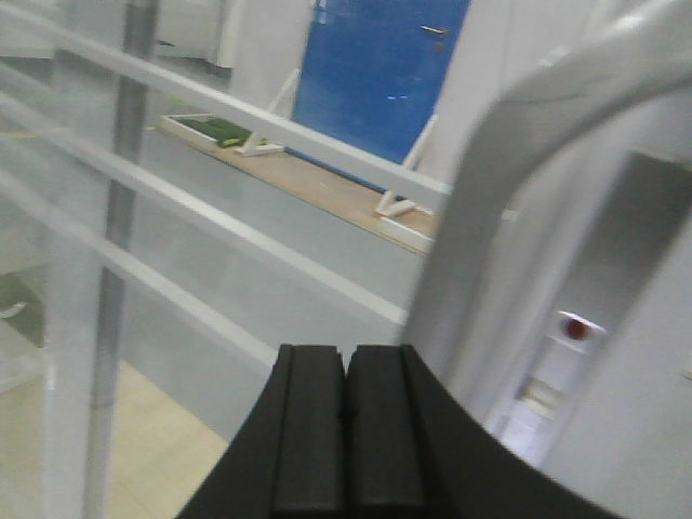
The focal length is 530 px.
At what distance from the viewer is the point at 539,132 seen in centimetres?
21.5

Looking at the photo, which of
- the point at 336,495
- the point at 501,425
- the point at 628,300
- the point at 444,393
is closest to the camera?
the point at 336,495

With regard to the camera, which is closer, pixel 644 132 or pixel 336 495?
pixel 336 495

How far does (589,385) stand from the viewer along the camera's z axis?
9.52 inches

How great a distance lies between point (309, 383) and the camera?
98 mm

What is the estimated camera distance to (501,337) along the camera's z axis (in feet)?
0.88

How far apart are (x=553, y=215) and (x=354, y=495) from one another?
0.651ft

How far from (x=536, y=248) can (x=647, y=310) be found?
5.1 cm

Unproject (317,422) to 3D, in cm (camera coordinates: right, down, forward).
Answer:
(-0.5, 3.0, 8.7)

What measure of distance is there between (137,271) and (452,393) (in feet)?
0.71

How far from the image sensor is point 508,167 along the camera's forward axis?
0.22 metres

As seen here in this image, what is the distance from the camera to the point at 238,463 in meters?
0.08

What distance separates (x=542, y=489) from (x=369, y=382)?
0.04 m

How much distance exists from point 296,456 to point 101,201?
0.33 meters

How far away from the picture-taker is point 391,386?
0.323ft

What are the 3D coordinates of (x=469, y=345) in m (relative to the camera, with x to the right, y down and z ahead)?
(0.064, 0.053, 0.275)

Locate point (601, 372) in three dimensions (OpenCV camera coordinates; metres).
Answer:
(0.114, 0.058, 0.238)

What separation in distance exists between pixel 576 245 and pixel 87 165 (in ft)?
1.00

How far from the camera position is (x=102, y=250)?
0.38 meters

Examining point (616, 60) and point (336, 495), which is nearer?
point (336, 495)

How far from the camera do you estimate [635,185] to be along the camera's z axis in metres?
0.22

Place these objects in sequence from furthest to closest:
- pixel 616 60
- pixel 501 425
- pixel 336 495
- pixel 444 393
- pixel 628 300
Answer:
1. pixel 501 425
2. pixel 628 300
3. pixel 616 60
4. pixel 444 393
5. pixel 336 495

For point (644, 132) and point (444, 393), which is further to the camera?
point (644, 132)
